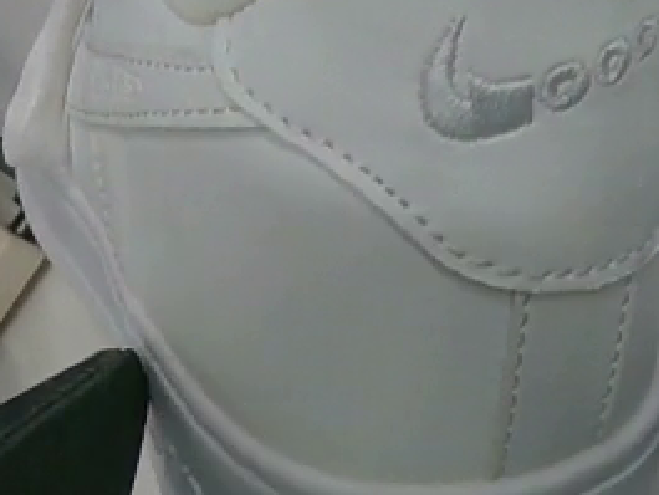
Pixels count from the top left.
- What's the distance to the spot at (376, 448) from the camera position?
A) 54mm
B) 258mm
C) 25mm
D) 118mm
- D
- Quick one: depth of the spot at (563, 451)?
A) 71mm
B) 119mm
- B
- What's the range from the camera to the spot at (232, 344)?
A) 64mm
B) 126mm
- B
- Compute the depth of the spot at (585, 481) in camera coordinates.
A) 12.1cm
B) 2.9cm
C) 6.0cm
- A
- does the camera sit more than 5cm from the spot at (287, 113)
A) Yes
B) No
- A
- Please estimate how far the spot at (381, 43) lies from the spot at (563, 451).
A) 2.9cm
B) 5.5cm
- B
